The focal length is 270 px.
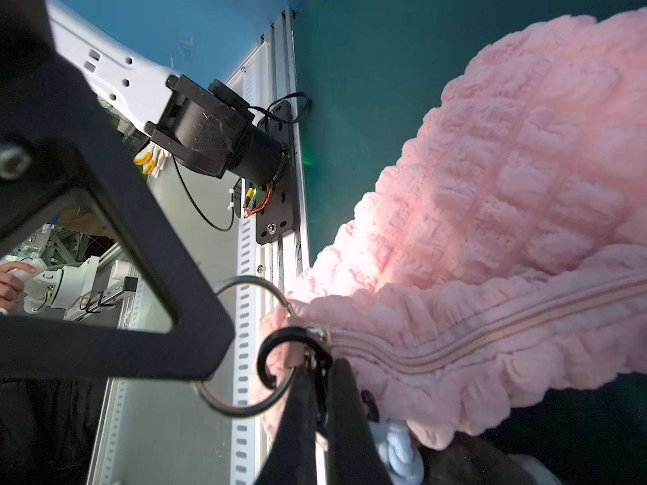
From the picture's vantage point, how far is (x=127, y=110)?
0.24m

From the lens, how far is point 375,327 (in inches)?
4.56

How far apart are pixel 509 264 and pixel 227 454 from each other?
334 mm

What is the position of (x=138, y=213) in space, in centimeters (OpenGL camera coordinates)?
(-4.5, 0.7, -6.4)

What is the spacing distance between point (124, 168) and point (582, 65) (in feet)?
0.68

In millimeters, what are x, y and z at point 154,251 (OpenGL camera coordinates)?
(-43, -2, -66)

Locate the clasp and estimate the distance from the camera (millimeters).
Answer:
[260,356], 98 millimeters

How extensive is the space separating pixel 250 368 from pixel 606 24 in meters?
0.38

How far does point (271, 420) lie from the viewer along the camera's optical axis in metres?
0.13

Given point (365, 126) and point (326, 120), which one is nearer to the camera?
point (365, 126)

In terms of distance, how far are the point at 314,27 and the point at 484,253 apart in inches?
16.59

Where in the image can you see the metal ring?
(244, 277)

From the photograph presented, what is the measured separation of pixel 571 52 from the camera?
150 mm

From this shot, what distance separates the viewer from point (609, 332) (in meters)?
0.11

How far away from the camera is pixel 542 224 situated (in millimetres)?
141

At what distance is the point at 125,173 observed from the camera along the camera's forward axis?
0.06m

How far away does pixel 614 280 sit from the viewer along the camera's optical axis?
113 mm

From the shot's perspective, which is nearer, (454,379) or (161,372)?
(161,372)

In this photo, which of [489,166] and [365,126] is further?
[365,126]
